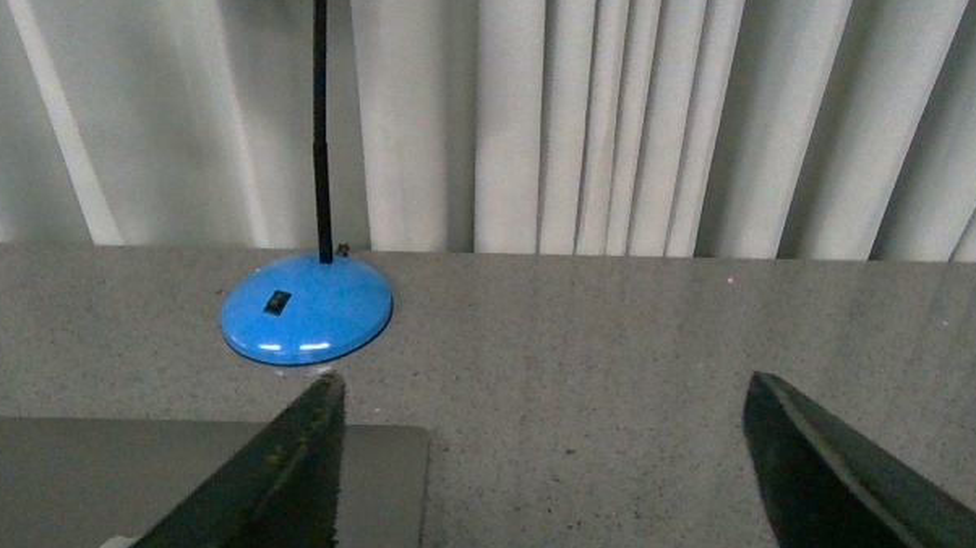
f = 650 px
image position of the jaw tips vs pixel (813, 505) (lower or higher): Higher.
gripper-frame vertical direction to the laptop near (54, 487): Down.
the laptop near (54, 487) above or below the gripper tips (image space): Below.
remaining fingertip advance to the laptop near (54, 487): 184 millimetres.
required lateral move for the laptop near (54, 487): Left.
